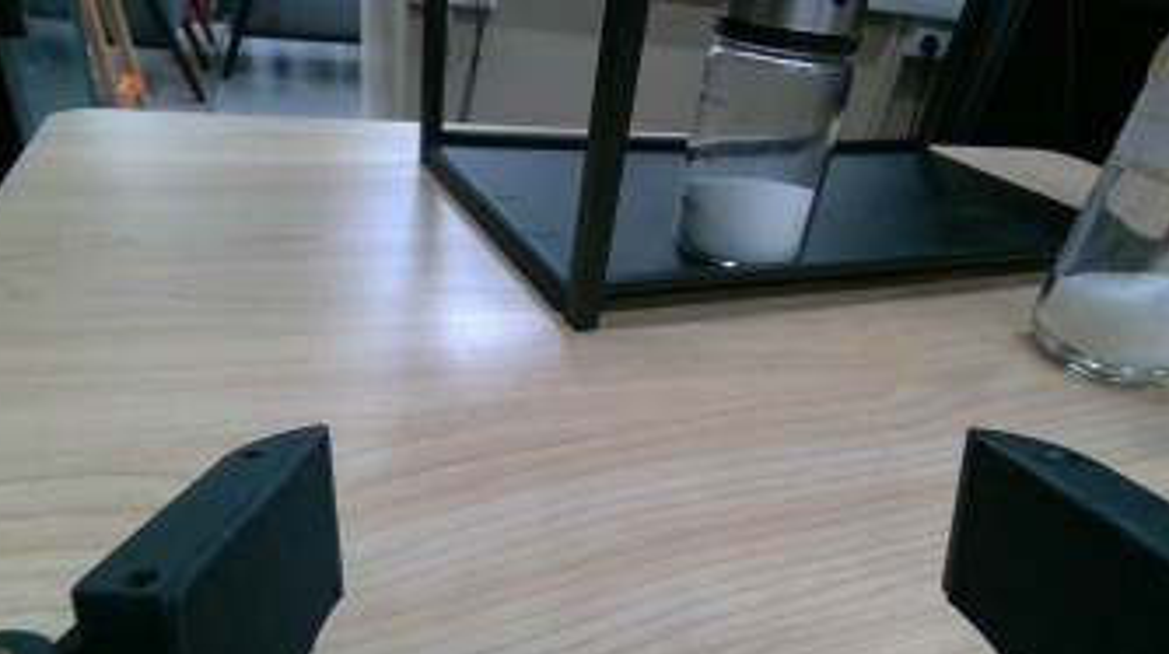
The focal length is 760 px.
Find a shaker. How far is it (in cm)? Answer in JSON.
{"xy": [778, 68], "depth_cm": 27.8}
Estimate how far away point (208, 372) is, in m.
0.23
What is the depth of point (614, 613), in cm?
17.2
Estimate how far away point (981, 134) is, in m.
1.45
